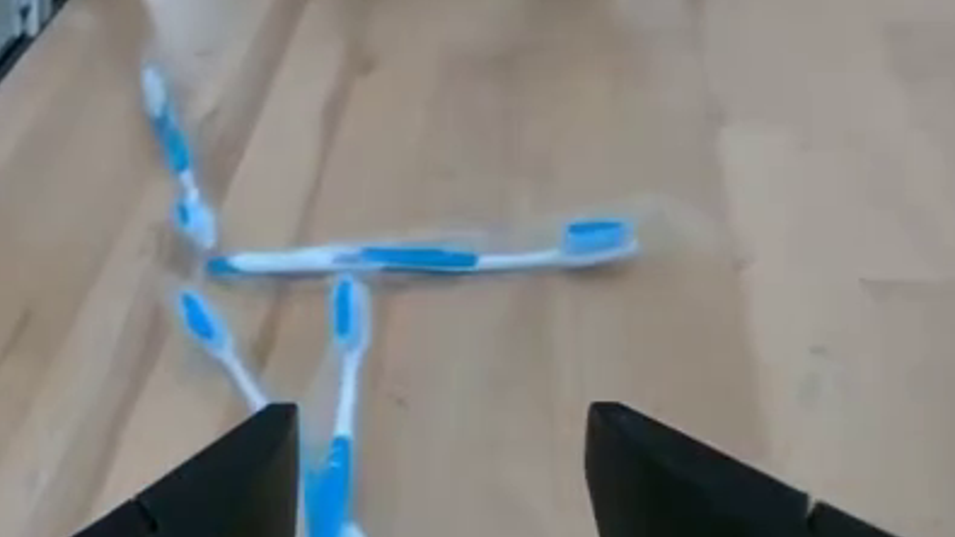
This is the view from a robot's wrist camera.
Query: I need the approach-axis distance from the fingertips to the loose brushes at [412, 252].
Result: Still 225mm.
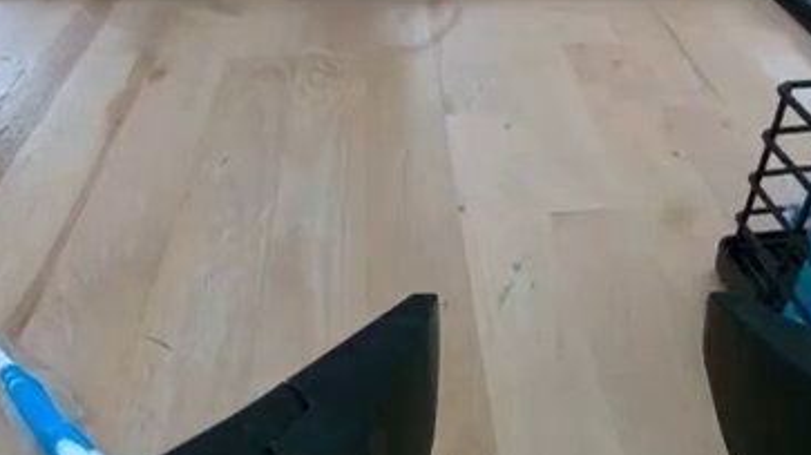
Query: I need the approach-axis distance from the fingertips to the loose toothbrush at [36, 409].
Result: Still 116mm.
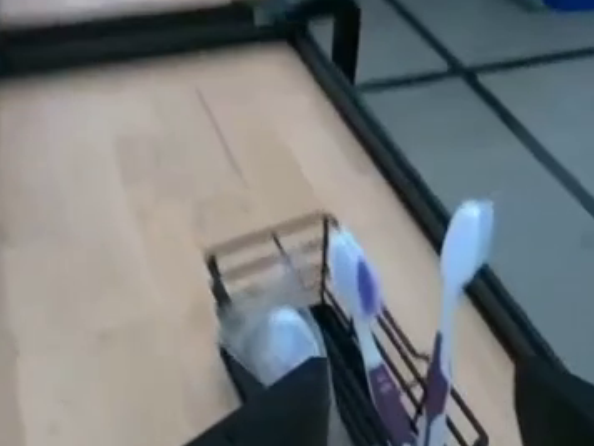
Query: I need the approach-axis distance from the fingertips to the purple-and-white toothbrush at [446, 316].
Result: Still 98mm.
